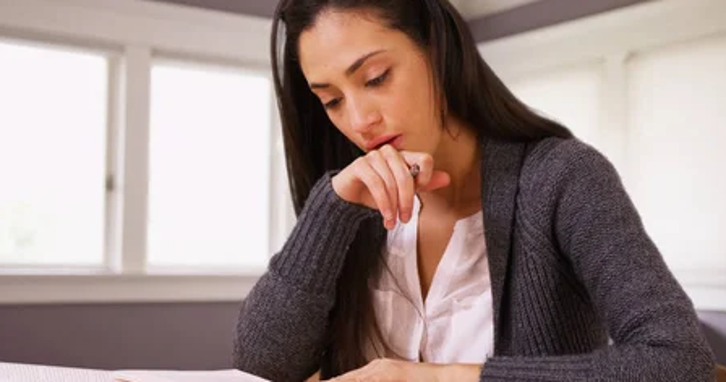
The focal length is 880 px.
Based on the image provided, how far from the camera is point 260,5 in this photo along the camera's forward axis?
4.43m

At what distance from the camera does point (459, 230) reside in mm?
1432

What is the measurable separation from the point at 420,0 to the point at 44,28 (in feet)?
9.19

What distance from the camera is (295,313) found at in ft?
4.23

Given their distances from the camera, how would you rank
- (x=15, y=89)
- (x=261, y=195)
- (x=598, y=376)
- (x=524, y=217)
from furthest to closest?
(x=261, y=195)
(x=15, y=89)
(x=524, y=217)
(x=598, y=376)

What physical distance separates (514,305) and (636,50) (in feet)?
9.96

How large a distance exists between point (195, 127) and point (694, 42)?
231 centimetres

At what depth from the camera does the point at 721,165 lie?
366 centimetres

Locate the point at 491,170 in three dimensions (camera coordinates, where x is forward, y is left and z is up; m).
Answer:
(1.33, -0.19, 0.03)

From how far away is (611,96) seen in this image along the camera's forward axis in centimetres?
414

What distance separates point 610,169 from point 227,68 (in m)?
3.33

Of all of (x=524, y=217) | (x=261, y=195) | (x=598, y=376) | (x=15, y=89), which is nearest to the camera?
(x=598, y=376)

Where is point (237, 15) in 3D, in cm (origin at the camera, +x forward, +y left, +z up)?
(433, 62, 86)

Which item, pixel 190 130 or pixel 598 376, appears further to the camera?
pixel 190 130

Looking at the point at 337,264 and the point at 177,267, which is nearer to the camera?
the point at 337,264

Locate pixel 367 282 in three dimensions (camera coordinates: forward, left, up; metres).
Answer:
(1.43, -0.01, -0.15)

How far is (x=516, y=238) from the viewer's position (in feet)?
4.27

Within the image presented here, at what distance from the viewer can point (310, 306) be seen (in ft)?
4.25

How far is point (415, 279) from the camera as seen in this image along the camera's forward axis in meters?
1.43

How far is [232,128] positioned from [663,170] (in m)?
2.05

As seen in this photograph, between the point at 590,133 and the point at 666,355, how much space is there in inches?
134

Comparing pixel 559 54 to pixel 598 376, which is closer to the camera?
pixel 598 376

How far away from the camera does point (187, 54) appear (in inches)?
166
